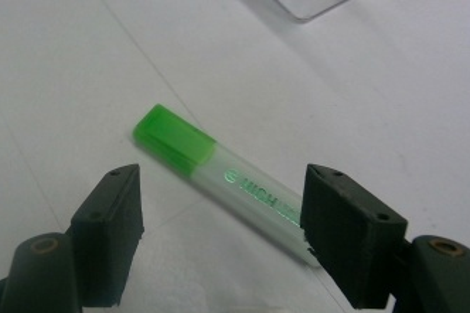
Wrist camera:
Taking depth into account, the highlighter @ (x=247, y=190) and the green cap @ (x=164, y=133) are 5 cm apart.
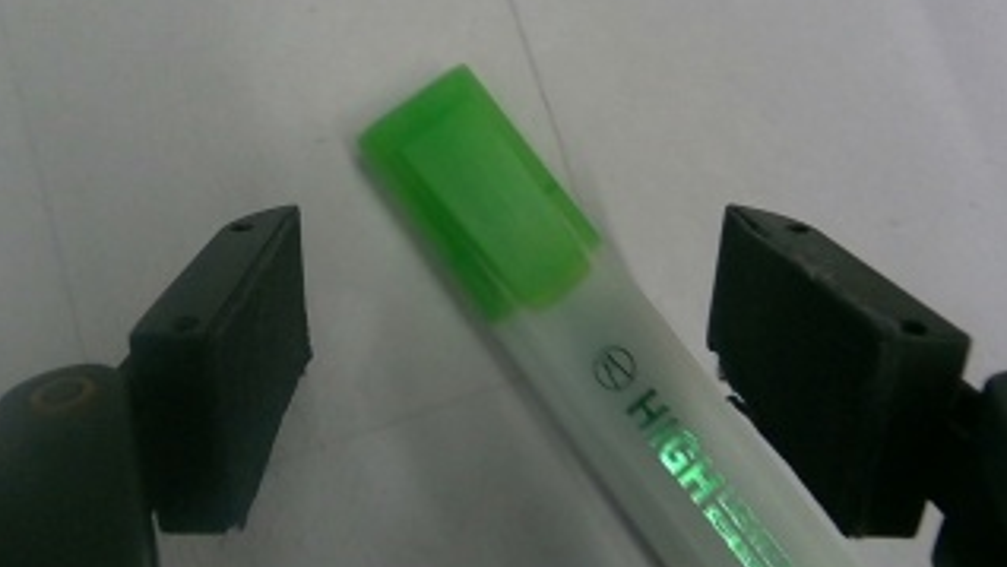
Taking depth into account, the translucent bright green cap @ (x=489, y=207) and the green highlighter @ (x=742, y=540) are 7 cm apart.
